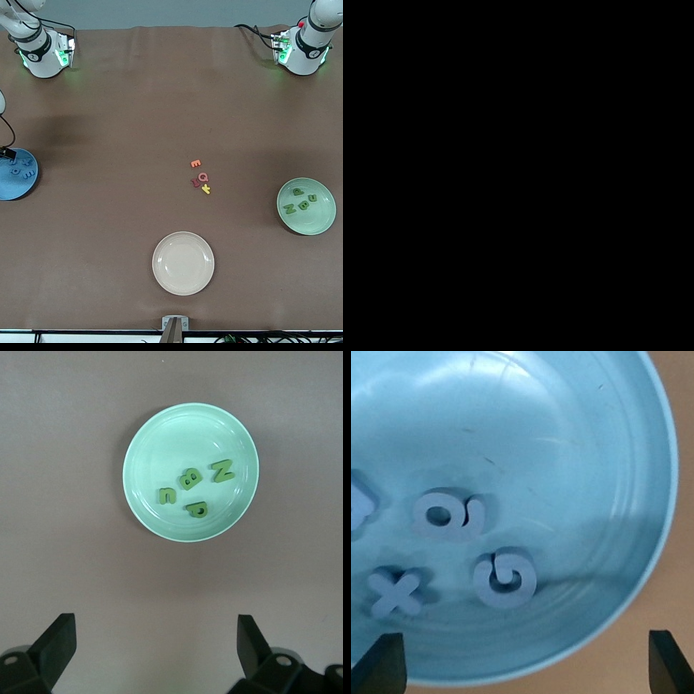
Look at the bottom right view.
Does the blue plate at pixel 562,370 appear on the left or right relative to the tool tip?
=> Right
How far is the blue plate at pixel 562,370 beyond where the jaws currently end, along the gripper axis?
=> About 1.2 inches
